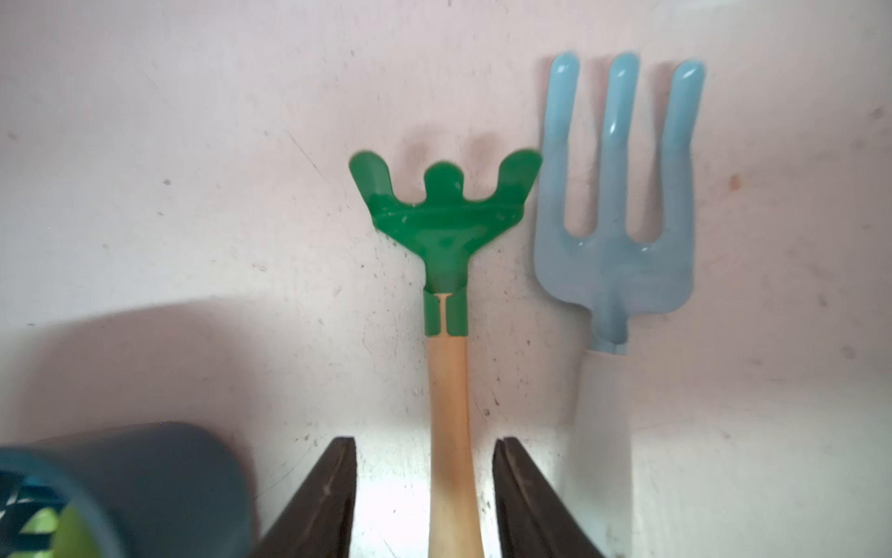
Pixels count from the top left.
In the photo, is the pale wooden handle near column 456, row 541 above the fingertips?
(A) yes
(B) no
(B)
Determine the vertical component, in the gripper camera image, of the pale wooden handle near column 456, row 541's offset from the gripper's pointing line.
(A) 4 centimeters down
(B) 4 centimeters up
(A)
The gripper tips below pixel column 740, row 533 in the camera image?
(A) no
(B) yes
(A)
